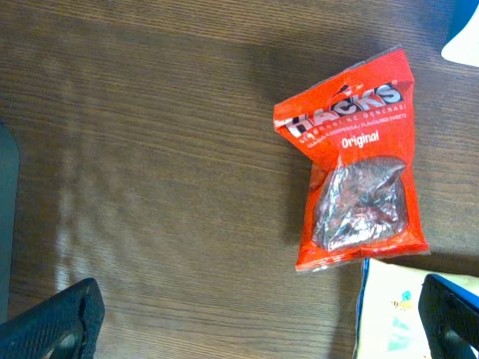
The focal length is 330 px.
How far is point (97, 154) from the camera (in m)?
0.293
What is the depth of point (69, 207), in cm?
30.0
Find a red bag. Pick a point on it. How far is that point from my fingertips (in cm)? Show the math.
Where the fingertips would meet: at (259, 294), depth ~ 9.5 cm
Red bag: at (345, 121), depth ~ 22.0 cm
Forward = object depth - fingertip depth = 22.0 - 9.5 = 12.5 cm
Right of the fingertips ~ 5.7 cm
Down from the fingertips ~ -7.4 cm
Distance = sqrt(forward**2 + right**2 + down**2) = sqrt(12.5**2 + 5.7**2 + (-7.4)**2) = 15.6 cm
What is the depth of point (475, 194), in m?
0.275
